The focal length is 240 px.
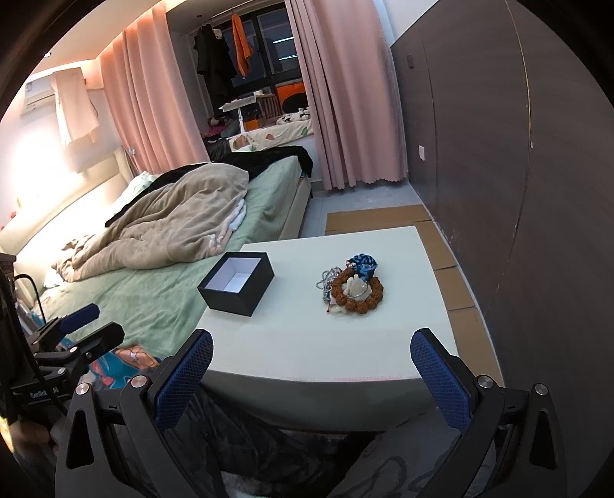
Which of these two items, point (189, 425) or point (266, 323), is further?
point (266, 323)

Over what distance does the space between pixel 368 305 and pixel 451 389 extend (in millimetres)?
295

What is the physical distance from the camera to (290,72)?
6.871 ft

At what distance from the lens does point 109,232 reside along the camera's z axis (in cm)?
84.6

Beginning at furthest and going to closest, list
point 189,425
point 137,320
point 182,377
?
point 137,320, point 189,425, point 182,377

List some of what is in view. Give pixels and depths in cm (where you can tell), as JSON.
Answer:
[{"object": "silver chain", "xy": [326, 280]}, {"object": "blue chain bracelet", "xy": [363, 264]}, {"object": "open black box", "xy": [237, 282]}, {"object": "white table", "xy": [307, 344], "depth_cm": 34.4}, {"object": "dark wall panel", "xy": [517, 172]}, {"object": "bed", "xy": [154, 291], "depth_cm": 54.8}]

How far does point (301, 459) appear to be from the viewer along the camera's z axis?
1.122 feet

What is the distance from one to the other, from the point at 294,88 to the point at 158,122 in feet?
4.90

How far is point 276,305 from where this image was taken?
426 millimetres

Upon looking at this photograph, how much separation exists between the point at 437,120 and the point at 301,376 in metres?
1.29

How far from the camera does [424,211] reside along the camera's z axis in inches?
56.55

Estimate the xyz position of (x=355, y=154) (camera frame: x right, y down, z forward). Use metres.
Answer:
(0.368, -0.873, 1.725)

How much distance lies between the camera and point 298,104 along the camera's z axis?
68.54 inches

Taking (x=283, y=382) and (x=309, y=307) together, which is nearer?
(x=283, y=382)

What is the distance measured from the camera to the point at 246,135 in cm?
180.8

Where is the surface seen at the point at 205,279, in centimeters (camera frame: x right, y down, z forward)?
(-20.6, 3.1, 43.5)

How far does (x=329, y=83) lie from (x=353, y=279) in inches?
65.10

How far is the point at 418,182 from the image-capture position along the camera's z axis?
1550 millimetres
